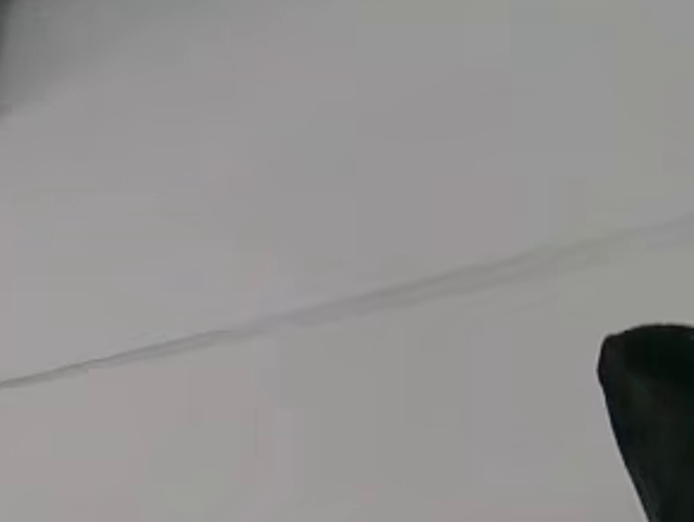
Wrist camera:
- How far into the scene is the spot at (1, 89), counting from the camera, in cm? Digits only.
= 42.4
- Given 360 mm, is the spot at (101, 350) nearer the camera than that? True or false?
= True.
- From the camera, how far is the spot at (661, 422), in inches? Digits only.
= 3.8
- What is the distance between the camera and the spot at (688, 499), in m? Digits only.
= 0.092
